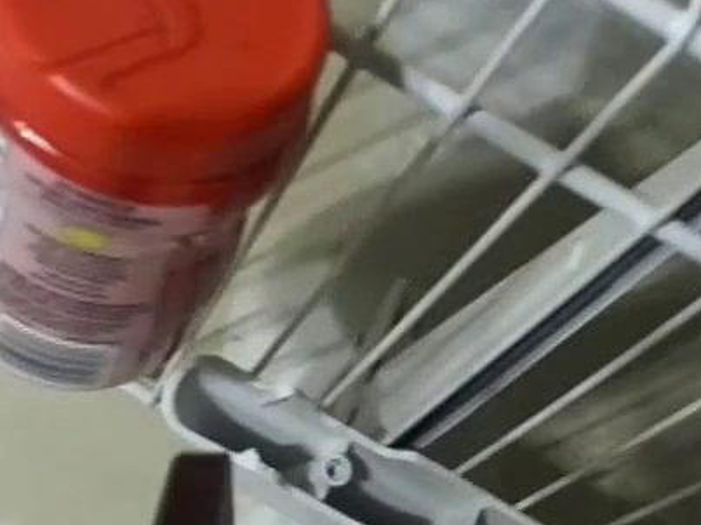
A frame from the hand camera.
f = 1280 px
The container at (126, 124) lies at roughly 22 centimeters from the camera.
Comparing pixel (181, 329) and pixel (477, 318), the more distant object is pixel (477, 318).
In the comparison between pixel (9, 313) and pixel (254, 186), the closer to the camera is pixel (254, 186).
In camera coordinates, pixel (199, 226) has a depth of 25 centimeters.
